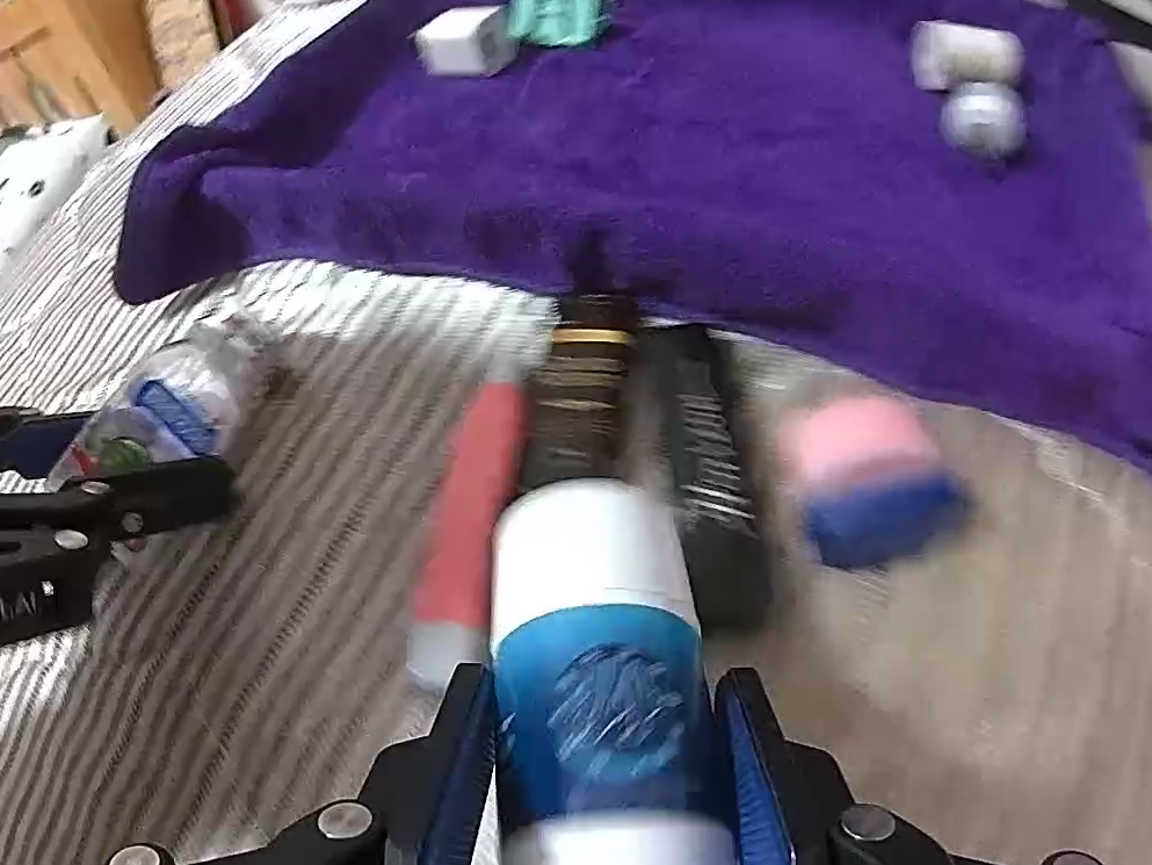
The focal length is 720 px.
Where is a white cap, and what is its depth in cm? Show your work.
Position in the image: (576, 539)
Endpoints: (494, 569), (681, 552)
Span in the image = √((681 - 494)² + (569 - 552)²) = 188 px
Physical span ≈ 3.2 cm
Depth = focal length · physical span / span in the image = 720 · 3.2 / 188 = 12.3 cm
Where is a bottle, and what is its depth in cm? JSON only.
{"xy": [614, 786], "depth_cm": 9.0}
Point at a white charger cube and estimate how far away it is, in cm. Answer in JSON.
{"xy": [465, 42], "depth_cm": 24.9}
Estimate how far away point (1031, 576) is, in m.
0.15
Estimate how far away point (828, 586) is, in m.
0.15
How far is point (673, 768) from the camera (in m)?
0.09
